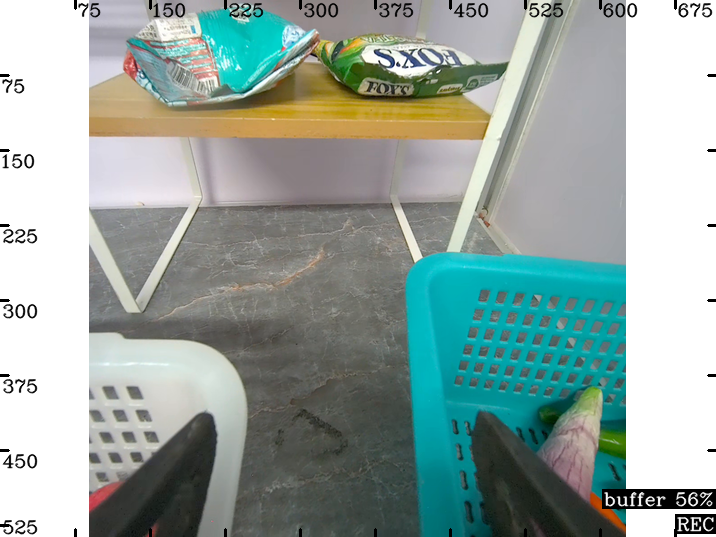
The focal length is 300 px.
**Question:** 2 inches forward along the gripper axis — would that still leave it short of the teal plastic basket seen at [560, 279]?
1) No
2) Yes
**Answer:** 2)

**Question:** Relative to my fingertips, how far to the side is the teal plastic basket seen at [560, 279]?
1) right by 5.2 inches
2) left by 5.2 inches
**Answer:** 1)

